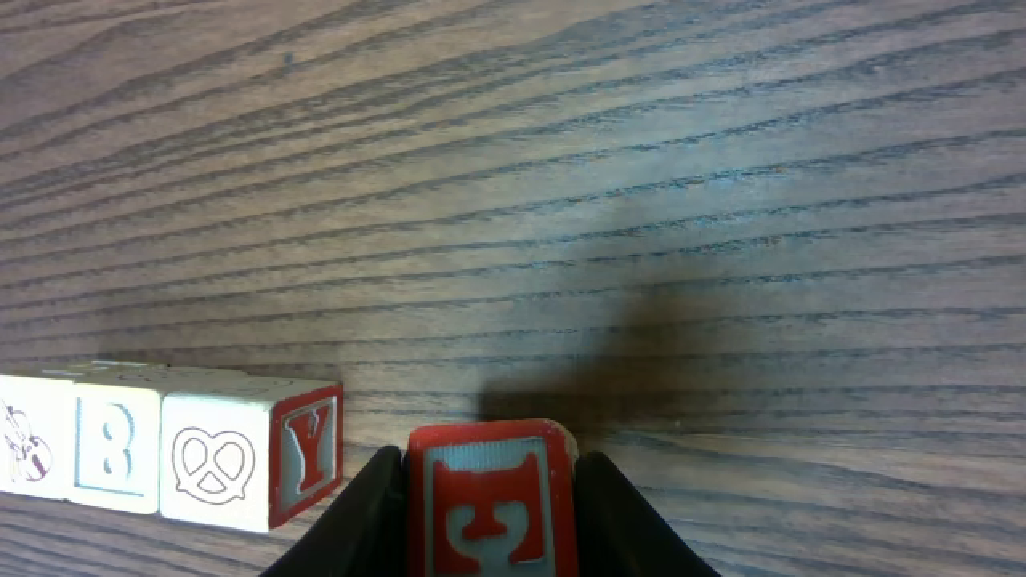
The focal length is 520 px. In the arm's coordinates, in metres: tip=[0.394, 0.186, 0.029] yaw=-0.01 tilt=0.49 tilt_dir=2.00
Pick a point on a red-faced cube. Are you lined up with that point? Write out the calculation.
Red-faced cube: pixel (489, 467)
Where the gripper would land: (507, 477)
Error right in the picture ≈ 0.000 m
Error up in the picture ≈ 0.006 m
Picture right, in the arm's axes = (cos(yaw), sin(yaw)) = (cos(-0.01), sin(-0.01)) = (1.000, -0.010)
Picture up, in the arm's axes = (-sin(yaw), cos(yaw)) = (0.010, 1.000)
Move = error right · picture right + error up · picture up = 0.000 · (1.000, -0.010) + 0.006 · (0.010, 1.000) = (0.000, 0.006) m
New position = tip + move = (0.394, 0.186) + (0.000, 0.006) = (0.394, 0.192) m
Length of the move = √(0.000² + 0.006²) = 0.006 m
Lined up (within 0.02 m)? 0.006 < 0.02, so yes
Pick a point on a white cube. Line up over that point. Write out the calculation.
White cube: pixel (250, 454)
Where the gripper would land: (507, 477)
Error right in the picture ≈ -0.061 m
Error up in the picture ≈ -0.003 m
Picture right, in the arm's axes = (cos(yaw), sin(yaw)) = (cos(-0.01), sin(-0.01)) = (1.000, -0.010)
Picture up, in the arm's axes = (-sin(yaw), cos(yaw)) = (0.010, 1.000)
Move = error right · picture right + error up · picture up = -0.061 · (1.000, -0.010) + (-0.003) · (0.010, 1.000) = (-0.061, -0.002) m
New position = tip + move = (0.394, 0.186) + (-0.061, -0.002) = (0.333, 0.184) m
Length of the move = √((-0.061)² + (-0.002)²) = 0.061 m
Lined up before the move (within 0.02 m)? 0.061 ≥ 0.02, so no
